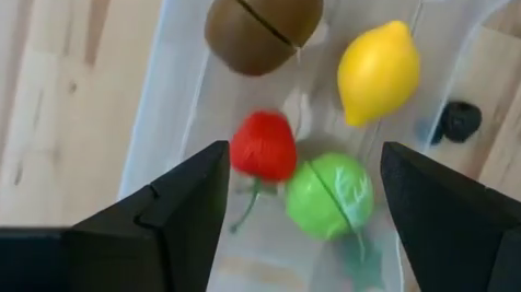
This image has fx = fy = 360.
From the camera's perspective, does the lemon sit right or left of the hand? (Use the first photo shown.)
right

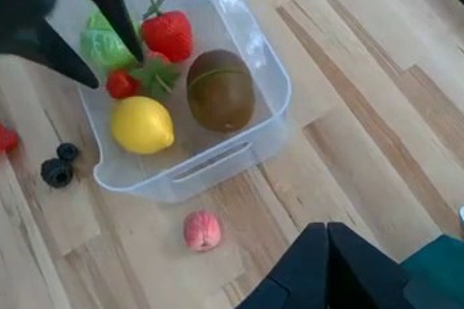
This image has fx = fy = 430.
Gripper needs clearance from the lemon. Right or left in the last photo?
right

